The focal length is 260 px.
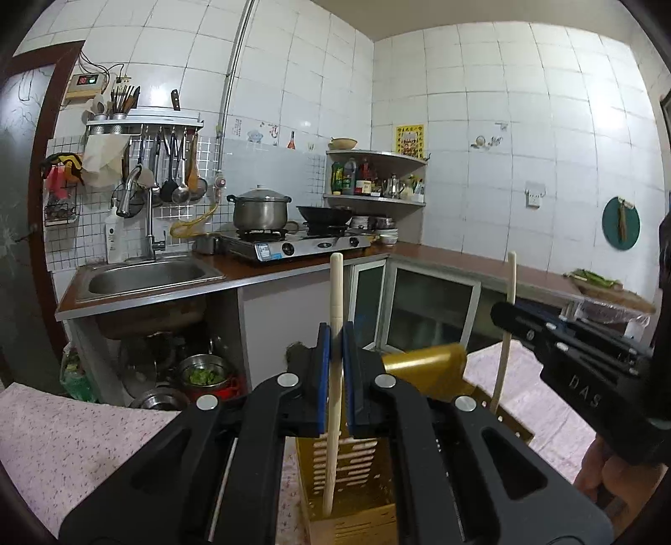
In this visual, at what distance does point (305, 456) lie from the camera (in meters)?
0.151

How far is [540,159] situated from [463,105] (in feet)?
2.271

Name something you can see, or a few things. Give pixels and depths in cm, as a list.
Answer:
- yellow slotted utensil holder [357, 469]: 16.9 cm
- sink [146, 275]: 75.7 cm
- cream chopstick [336, 293]: 12.3 cm
- gas stove [293, 245]: 103.1 cm

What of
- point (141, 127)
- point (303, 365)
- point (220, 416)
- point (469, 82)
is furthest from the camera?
point (469, 82)

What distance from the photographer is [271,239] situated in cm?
105.6

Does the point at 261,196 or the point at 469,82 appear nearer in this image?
the point at 261,196

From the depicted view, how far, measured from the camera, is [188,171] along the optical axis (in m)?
1.002

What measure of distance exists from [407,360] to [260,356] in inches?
37.34

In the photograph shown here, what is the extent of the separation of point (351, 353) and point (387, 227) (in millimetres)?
1886

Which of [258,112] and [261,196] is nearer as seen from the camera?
[261,196]

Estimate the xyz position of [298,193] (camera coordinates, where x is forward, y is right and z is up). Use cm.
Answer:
(163.9, -24.0, 47.8)

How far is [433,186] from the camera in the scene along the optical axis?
176.7cm

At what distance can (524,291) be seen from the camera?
0.962m

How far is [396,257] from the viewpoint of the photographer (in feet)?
4.658

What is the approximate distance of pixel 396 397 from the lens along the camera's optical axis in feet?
0.228

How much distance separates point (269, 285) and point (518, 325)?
0.904 meters

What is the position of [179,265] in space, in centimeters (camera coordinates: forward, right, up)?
(90.5, -62.1, 0.7)

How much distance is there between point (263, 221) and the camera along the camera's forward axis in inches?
41.16
